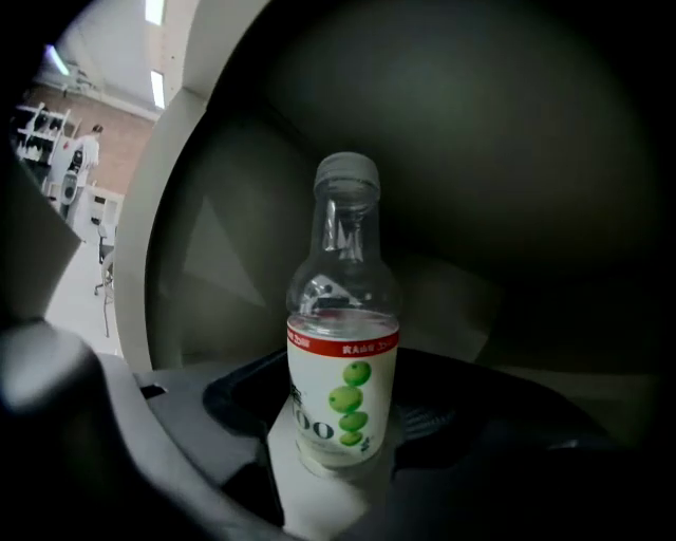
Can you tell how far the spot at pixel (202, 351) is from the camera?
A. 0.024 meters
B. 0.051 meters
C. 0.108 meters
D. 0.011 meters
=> C. 0.108 meters
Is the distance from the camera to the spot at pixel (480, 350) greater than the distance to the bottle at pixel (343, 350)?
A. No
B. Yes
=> B. Yes
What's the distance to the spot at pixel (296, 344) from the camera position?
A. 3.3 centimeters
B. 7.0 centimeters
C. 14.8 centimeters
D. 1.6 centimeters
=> B. 7.0 centimeters
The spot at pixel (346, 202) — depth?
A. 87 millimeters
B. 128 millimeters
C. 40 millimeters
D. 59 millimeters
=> A. 87 millimeters
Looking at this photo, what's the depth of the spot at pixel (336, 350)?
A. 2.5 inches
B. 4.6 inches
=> A. 2.5 inches
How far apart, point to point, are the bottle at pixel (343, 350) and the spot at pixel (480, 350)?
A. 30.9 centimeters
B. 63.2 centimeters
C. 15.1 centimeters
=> A. 30.9 centimeters
